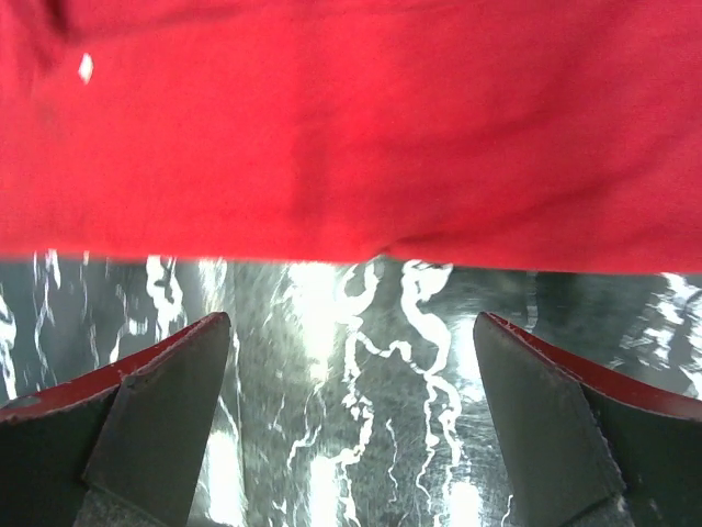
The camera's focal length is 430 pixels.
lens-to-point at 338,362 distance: 25.5cm
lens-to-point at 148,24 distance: 23.6cm
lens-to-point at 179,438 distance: 10.7cm
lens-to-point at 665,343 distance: 20.4cm
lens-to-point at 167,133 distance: 24.6cm
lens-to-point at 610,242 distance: 19.7cm
